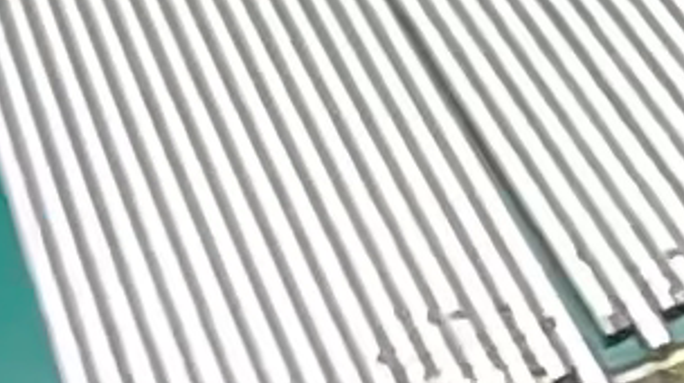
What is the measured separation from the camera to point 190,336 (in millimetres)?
359

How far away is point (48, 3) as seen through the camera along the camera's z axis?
0.43 meters

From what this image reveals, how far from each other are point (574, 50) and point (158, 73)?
0.424 ft

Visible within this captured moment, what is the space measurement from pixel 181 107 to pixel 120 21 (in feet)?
0.14

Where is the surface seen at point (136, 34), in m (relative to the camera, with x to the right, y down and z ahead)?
(-0.065, -0.050, 0.416)

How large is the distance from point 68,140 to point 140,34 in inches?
1.67

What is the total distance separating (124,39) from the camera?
41.5 cm

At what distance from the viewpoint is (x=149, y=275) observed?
0.37 meters

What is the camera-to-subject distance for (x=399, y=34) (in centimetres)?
40.2

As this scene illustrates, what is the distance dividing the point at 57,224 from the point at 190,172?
0.04 meters

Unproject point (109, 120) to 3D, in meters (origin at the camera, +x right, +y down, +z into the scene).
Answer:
(-0.070, -0.022, 0.401)

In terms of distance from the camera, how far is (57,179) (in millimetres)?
392

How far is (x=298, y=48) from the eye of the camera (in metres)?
0.41

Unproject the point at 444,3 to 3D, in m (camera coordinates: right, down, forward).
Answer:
(0.032, -0.059, 0.405)

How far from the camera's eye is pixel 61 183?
15.40 inches

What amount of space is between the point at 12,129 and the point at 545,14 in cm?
16.6

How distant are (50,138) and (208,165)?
0.164 feet

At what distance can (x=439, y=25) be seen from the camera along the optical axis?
0.40 meters
